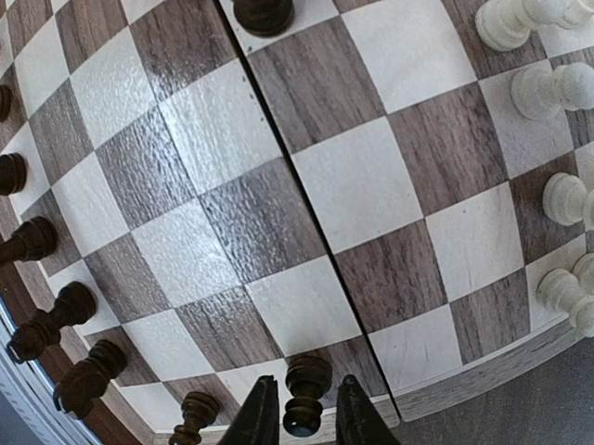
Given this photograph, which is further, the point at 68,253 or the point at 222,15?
the point at 68,253

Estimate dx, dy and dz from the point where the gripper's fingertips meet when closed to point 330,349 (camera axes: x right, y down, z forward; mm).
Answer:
(8, -11, 7)

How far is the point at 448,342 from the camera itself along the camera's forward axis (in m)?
0.095

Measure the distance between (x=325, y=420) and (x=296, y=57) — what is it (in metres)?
0.129

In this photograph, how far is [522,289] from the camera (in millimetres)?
88

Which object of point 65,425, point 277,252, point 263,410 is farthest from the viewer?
point 65,425

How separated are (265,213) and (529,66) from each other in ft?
0.303

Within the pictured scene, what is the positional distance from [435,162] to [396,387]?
0.081 m

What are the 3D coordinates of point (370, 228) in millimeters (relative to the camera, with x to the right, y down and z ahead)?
(19, 2, 87)

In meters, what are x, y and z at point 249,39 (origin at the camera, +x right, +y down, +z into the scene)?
(-0.014, -0.049, 0.076)

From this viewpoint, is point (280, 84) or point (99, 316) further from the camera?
point (99, 316)

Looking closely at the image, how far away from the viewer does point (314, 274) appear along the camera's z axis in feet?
0.303

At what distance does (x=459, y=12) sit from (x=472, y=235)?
6.6cm

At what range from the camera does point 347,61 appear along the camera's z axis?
7.6 cm

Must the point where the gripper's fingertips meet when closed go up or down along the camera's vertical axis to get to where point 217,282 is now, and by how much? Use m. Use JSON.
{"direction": "up", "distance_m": 0.035}

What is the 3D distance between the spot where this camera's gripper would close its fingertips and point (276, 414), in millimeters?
15

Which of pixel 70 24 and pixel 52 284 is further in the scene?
pixel 52 284

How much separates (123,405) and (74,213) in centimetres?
10.1

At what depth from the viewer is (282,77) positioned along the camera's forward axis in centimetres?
7.8

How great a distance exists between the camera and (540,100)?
6.4 cm

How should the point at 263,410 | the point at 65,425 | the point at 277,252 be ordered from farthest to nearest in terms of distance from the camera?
the point at 65,425
the point at 277,252
the point at 263,410

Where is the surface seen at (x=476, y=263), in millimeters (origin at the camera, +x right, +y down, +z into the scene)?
(54, 14, 87)

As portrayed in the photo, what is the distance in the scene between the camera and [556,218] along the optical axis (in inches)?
2.99

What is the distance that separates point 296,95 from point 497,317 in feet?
0.318

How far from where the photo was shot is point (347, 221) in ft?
0.286

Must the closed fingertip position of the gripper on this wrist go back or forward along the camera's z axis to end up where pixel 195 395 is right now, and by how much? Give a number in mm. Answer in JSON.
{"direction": "forward", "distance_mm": 19}

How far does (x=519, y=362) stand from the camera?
0.096 meters
